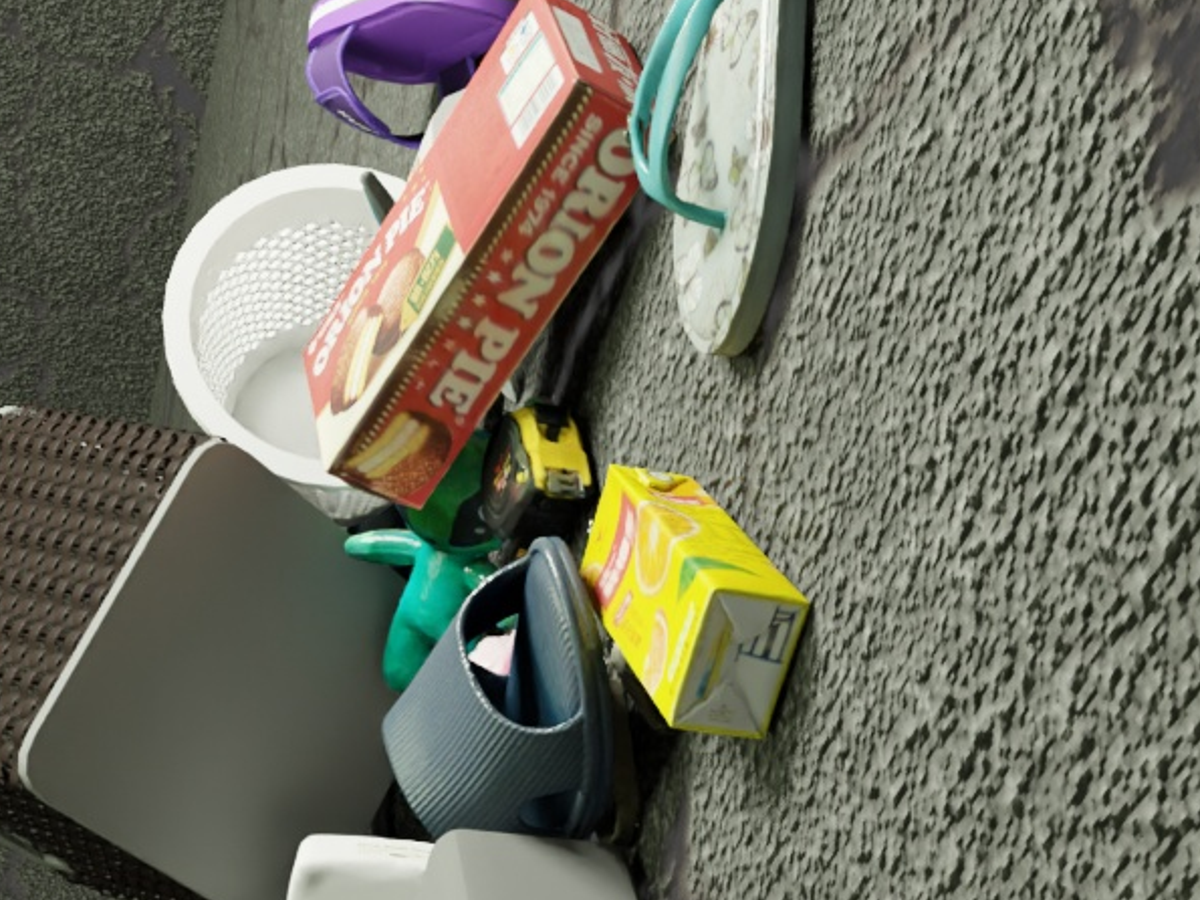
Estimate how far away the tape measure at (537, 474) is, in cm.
92.4
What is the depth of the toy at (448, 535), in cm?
101.6
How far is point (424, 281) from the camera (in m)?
1.002
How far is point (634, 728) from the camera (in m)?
0.816
